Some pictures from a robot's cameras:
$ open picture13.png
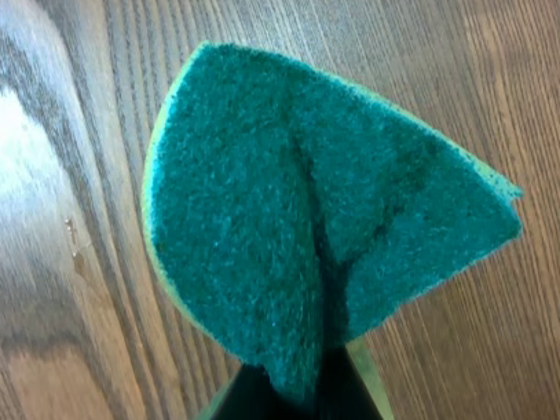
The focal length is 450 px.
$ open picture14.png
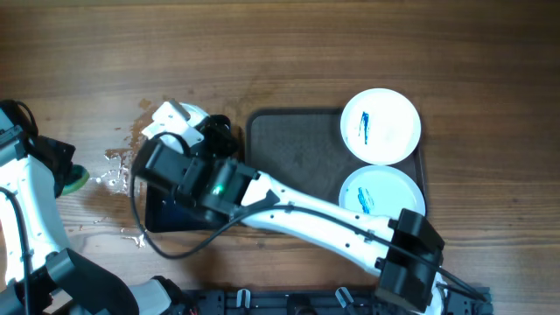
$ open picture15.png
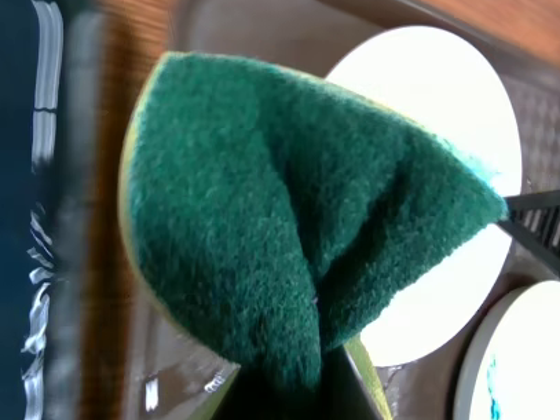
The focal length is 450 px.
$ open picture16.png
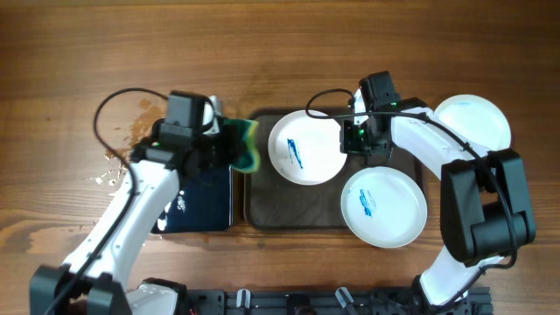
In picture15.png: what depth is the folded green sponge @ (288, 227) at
8 cm
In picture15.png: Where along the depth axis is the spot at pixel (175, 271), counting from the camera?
8 cm
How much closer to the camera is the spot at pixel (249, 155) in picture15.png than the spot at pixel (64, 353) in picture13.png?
15 cm
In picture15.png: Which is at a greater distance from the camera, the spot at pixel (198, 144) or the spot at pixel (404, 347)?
The spot at pixel (404, 347)
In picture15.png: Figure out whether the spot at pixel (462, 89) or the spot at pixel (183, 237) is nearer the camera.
The spot at pixel (183, 237)
